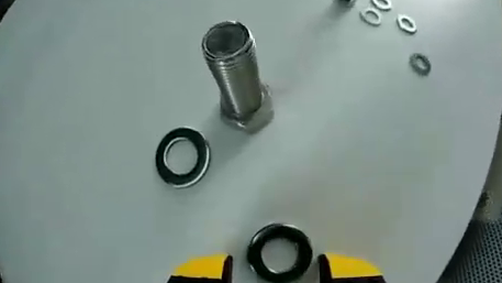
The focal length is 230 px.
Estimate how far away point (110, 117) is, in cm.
14.0
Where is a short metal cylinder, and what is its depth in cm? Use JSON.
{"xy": [229, 43], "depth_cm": 7.4}
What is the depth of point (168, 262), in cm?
12.2
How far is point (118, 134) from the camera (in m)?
0.137
